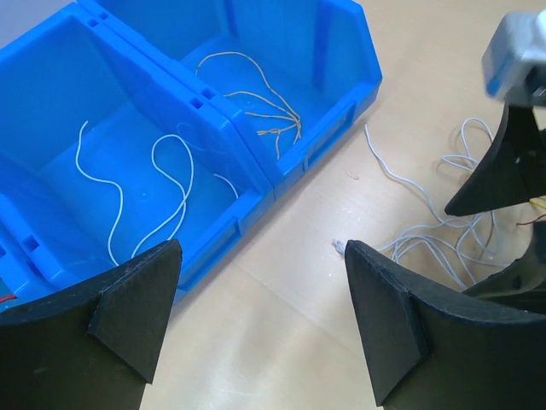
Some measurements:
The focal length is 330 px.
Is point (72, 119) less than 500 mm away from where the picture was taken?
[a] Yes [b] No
[a]
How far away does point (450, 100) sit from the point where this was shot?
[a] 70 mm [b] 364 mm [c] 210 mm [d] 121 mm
[b]
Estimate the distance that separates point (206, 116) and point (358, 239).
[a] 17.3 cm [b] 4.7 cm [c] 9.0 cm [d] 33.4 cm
[a]
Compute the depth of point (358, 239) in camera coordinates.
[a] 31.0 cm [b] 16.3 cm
[a]
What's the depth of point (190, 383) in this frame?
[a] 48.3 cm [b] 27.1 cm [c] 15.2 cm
[b]
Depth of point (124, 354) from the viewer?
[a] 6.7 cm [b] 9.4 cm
[b]
